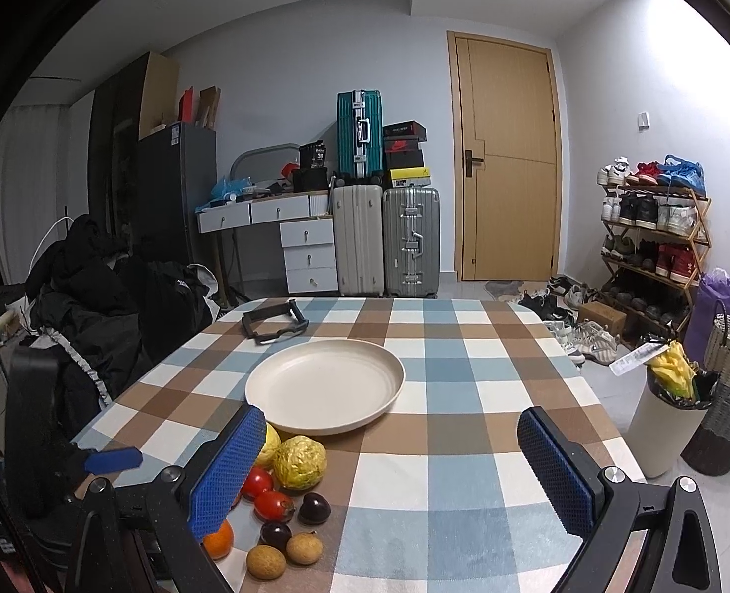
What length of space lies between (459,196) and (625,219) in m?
1.289

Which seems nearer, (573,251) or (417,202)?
(417,202)

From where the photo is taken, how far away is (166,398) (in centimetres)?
35.6

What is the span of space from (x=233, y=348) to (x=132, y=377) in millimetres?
365

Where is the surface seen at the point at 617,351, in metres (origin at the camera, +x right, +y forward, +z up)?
(1.198, 1.070, -0.235)

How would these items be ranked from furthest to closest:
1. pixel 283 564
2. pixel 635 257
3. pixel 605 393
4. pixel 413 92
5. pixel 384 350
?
pixel 413 92, pixel 635 257, pixel 605 393, pixel 384 350, pixel 283 564

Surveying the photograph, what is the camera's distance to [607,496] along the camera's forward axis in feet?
0.151

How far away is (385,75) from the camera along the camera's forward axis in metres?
1.908

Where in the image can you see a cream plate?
(288, 380)

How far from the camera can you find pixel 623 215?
108.0 centimetres

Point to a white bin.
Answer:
(666, 429)

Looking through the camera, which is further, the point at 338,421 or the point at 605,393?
the point at 605,393

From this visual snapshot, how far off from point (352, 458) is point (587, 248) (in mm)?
2400

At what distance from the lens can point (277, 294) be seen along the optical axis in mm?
2229

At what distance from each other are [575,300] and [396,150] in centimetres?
151.0

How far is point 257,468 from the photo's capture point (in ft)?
0.720

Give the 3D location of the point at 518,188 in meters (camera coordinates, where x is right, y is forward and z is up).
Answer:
(1.187, 2.103, 0.890)

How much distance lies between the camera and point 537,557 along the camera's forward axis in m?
0.130

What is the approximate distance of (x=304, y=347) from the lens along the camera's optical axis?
0.437 m
